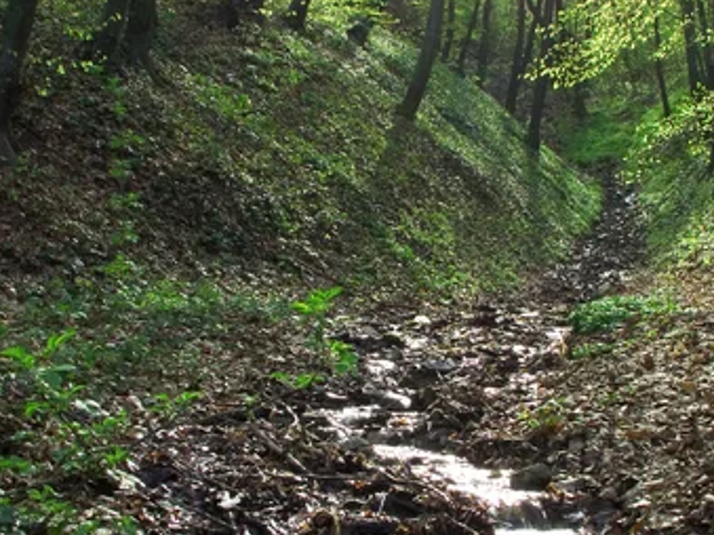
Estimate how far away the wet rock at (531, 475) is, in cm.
753.1
